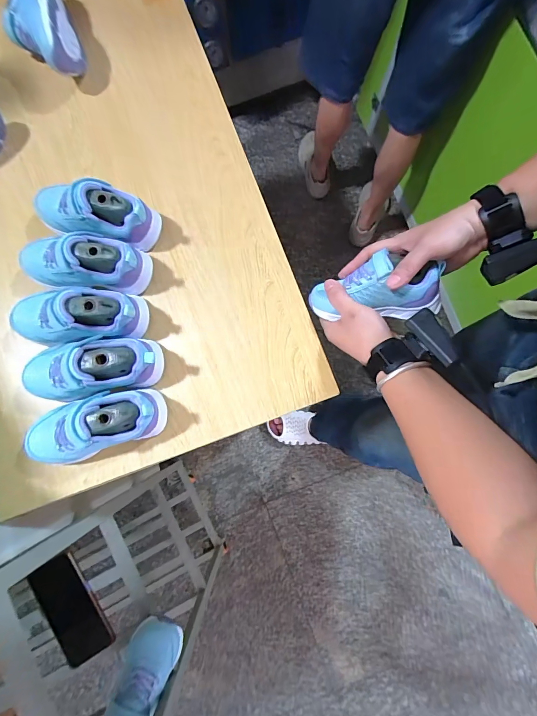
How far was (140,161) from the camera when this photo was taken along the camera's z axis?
0.50 metres

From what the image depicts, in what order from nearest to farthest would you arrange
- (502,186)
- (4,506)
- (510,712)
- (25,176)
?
(502,186) < (4,506) < (25,176) < (510,712)

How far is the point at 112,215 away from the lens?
41.0 centimetres

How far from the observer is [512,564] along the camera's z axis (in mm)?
245

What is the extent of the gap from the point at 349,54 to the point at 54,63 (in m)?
0.64

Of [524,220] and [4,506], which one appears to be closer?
[524,220]

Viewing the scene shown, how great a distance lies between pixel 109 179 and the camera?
48.6 centimetres

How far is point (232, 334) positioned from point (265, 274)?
0.315 ft

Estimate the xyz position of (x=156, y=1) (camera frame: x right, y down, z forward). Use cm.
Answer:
(-16.3, -51.9, 49.3)

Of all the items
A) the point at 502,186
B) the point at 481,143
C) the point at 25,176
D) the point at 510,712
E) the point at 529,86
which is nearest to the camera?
the point at 502,186

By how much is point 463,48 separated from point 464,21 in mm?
47

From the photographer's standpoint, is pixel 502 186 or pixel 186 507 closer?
pixel 502 186

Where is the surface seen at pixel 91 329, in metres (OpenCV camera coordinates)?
(-0.209, -0.033, 0.400)

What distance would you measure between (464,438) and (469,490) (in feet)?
0.16

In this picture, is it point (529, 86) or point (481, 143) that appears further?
point (481, 143)

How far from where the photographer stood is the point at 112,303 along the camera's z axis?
0.39 metres

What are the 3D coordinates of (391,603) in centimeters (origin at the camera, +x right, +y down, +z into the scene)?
(39.9, 79.9, 110.3)

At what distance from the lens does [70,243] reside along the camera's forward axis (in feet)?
1.27

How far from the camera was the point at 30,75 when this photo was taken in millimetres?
499

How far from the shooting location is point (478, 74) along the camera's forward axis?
77.4 cm

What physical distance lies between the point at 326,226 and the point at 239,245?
36.57 inches

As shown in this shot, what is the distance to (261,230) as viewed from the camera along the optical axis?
472 mm

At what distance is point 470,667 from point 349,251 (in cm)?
142.5
